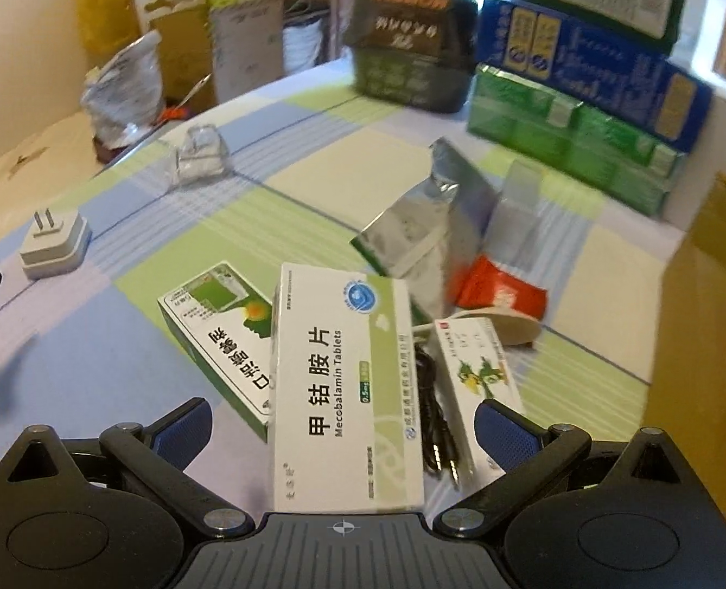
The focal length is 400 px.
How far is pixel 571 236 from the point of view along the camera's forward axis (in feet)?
1.133

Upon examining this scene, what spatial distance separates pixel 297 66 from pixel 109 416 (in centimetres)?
147.4

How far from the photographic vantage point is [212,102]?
3.388 feet

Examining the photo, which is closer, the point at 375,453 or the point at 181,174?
the point at 375,453

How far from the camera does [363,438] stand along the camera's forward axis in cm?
16.9

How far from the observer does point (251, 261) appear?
11.72 inches

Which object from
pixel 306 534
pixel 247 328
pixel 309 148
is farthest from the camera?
pixel 309 148

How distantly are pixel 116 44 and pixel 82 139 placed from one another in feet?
1.293

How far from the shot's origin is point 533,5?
32.2 centimetres

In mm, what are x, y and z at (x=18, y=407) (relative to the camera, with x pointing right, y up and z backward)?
(-229, -74, -190)

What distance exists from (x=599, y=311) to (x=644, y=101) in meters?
0.243

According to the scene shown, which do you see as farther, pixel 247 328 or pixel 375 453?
pixel 247 328

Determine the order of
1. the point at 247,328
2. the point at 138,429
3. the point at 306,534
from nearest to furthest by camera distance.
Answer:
the point at 306,534 < the point at 138,429 < the point at 247,328

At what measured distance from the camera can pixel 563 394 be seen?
23.5cm

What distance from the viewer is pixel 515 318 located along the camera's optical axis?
0.800ft

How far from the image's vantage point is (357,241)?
0.249m

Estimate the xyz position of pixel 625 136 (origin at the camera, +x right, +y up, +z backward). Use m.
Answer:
(0.285, 0.171, -0.348)

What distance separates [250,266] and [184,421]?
0.207m

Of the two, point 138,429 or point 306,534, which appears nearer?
point 306,534

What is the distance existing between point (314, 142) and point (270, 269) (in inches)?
7.88

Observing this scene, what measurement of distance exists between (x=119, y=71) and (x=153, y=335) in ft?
3.314

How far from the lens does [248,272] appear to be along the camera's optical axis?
0.953 ft

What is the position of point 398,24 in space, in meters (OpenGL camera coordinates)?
(0.048, 0.336, -0.422)
